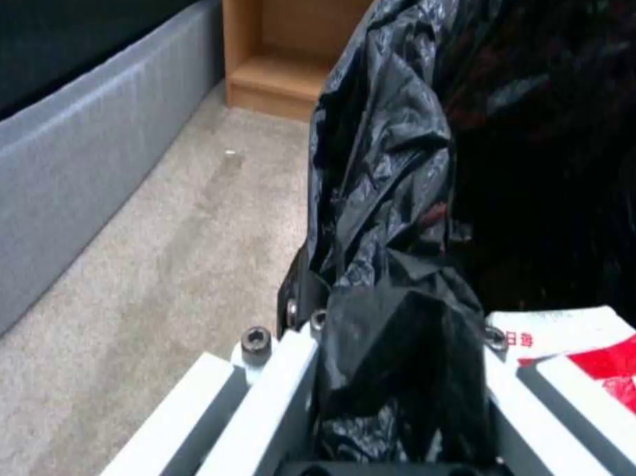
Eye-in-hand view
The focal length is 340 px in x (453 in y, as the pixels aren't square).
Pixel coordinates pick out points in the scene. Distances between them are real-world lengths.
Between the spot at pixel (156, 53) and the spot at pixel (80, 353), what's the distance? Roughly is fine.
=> 47 cm
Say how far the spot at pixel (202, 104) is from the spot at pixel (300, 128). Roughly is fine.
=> 29 cm
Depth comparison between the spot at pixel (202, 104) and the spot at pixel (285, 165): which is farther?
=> The spot at pixel (202, 104)
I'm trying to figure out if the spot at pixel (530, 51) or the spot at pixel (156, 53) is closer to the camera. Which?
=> The spot at pixel (530, 51)
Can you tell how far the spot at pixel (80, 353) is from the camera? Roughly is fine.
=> 45 cm
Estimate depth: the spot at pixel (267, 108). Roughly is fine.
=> 97 cm
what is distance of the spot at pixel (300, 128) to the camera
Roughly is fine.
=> 94 cm
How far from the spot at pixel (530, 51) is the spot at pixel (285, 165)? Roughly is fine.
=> 68 cm
